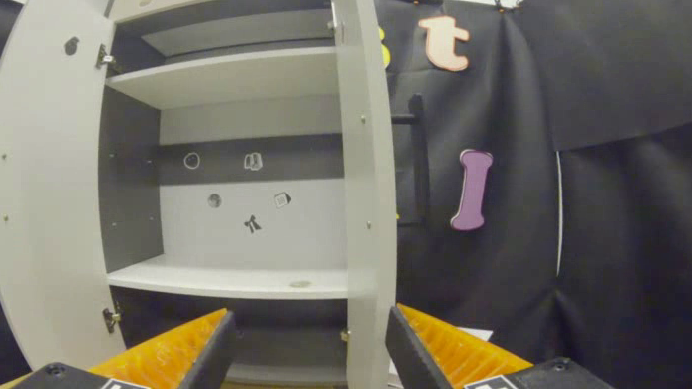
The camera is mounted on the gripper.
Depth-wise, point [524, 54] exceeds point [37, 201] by 703 mm.
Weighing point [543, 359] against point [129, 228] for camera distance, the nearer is point [129, 228].
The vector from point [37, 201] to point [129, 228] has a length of 298 mm.
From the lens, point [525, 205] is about 1022 mm away.
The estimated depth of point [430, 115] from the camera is 1041 mm.
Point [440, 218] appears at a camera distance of 1039 mm.
